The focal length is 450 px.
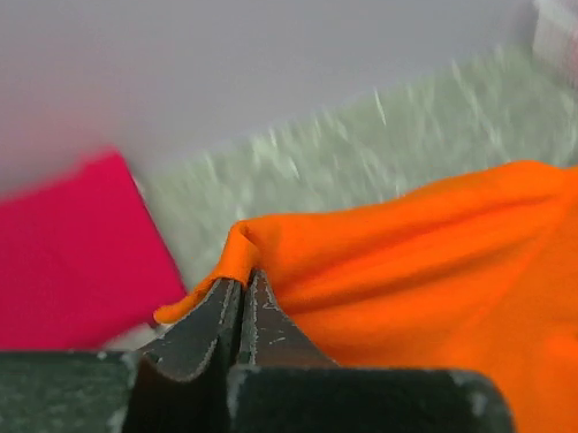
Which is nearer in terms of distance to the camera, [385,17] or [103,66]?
[103,66]

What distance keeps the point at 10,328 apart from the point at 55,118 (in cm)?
23.1

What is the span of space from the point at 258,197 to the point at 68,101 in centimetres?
25.7

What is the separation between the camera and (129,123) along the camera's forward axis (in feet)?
1.787

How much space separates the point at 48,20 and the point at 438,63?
574mm

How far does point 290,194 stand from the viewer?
613mm

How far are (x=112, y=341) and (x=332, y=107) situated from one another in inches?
17.91

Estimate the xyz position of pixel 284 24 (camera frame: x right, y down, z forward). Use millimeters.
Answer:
(-5, -229, 540)

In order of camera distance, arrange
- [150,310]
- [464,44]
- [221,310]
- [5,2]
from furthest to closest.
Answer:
[464,44], [150,310], [5,2], [221,310]

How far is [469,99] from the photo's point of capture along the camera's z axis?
71.6 cm

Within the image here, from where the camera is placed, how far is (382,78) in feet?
2.314

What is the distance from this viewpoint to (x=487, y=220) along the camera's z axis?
0.685ft

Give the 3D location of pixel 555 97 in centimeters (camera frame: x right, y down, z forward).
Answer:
(41.6, -18.6, 72.4)

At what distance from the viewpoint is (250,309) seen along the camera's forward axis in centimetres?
10.5

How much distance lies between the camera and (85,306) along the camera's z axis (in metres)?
0.453

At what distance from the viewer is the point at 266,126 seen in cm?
66.3

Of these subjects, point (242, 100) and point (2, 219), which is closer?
point (2, 219)

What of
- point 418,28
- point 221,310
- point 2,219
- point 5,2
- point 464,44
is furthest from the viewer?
point 464,44

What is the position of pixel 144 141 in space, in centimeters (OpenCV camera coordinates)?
(-18.8, -9.8, 57.7)

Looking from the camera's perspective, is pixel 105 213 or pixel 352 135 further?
pixel 352 135

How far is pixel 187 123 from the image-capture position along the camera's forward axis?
1.937 feet

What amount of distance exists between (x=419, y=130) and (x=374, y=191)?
5.31 inches

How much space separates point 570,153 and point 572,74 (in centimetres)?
14.1
